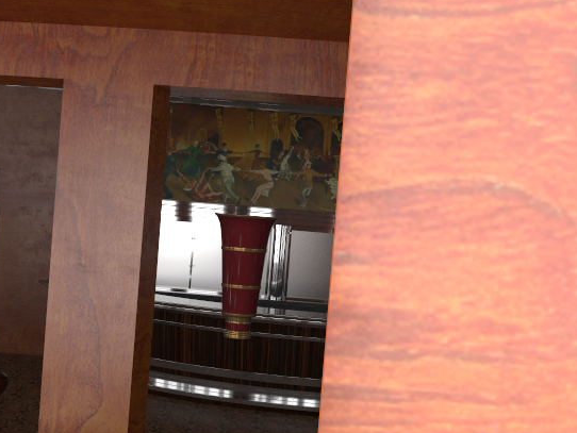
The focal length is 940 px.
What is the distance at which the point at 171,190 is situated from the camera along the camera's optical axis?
12937 mm

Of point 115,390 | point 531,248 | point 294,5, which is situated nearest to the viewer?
point 531,248

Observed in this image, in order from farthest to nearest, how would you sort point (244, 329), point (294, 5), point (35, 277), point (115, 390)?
1. point (35, 277)
2. point (244, 329)
3. point (115, 390)
4. point (294, 5)

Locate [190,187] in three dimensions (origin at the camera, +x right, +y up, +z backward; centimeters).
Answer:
(-135, 39, -1294)

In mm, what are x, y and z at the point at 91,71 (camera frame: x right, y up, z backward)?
(-723, 529, -3485)

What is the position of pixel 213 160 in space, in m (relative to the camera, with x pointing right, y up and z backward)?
(-1.03, 0.77, -12.95)

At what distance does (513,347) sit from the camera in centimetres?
93

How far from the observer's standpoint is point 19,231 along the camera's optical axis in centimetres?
1260

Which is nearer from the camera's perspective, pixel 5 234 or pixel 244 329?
pixel 244 329

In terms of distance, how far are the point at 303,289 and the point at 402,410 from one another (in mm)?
12267

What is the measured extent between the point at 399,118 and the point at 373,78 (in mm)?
48

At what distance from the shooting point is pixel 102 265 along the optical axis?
3.46 m

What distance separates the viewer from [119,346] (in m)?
3.45

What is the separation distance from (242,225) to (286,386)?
480cm

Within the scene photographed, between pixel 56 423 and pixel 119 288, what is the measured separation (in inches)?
21.9

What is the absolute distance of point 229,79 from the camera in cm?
343

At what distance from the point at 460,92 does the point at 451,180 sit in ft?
0.29

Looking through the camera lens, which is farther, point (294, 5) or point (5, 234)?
point (5, 234)

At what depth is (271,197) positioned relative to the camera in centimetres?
1296

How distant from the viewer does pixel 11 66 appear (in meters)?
3.53

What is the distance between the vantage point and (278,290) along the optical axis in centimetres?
1296

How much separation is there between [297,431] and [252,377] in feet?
3.93

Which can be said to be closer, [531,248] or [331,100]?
[531,248]
